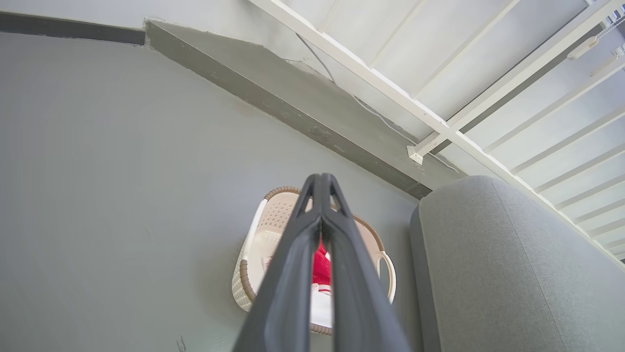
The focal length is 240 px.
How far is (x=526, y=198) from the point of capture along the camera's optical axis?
1.865ft

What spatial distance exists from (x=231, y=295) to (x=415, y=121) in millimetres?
1000

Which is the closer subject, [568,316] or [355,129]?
[568,316]

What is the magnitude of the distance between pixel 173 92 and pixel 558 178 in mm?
1461

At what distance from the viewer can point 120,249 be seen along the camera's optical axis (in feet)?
1.26

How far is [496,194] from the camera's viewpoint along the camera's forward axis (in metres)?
0.56

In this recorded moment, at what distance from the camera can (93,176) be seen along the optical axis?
42.0 centimetres

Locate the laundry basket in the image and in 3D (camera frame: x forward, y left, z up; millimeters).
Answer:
(273,215), at (499, 80, -99)

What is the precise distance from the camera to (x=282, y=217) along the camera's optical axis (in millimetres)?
516

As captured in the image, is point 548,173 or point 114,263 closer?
point 114,263

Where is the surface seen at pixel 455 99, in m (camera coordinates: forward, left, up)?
(1.030, -0.633, 0.300)

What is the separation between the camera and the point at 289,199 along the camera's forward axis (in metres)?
0.48

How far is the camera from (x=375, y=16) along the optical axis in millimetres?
856

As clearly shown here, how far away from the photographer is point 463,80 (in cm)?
96.6

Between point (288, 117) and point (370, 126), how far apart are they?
34.5 centimetres

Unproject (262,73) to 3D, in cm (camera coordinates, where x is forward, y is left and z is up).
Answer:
(76.1, 15.7, 30.6)

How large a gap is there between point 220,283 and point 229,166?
0.27m

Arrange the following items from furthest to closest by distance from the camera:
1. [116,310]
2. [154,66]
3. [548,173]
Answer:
[548,173] > [154,66] > [116,310]
